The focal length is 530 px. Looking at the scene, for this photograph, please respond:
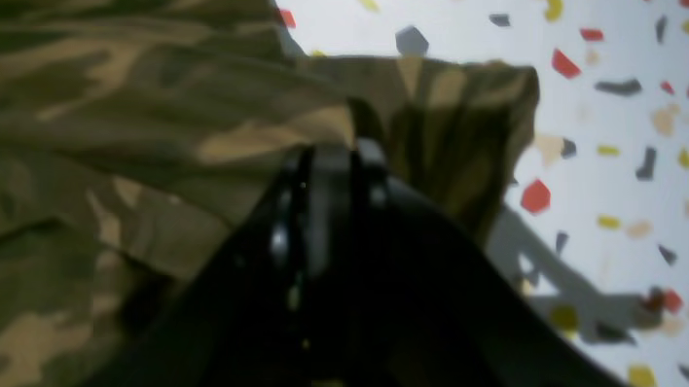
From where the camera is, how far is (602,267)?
0.22 meters

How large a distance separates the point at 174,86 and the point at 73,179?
5.0cm

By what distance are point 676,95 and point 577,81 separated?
0.143 ft

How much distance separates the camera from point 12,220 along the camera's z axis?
0.641 feet

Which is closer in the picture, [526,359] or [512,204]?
[526,359]

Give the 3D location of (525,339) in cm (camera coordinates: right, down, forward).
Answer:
(2.2, 1.8, 6.5)

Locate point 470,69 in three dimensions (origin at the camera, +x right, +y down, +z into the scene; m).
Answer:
(0.053, -0.052, 0.224)

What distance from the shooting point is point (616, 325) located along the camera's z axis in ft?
0.71

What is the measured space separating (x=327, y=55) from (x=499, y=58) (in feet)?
0.25

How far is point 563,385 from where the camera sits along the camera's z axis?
0.189 ft

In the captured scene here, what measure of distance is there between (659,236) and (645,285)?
2.1cm

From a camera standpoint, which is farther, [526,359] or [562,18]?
[562,18]

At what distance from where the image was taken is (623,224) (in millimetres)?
222

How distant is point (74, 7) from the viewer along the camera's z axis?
9.08 inches

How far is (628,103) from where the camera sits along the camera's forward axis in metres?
0.23

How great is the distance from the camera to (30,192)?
19.2cm

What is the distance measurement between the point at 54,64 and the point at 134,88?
0.03 metres

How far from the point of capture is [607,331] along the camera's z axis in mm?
216

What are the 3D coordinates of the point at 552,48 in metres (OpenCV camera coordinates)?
(0.091, -0.064, 0.233)

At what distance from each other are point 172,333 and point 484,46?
200 mm
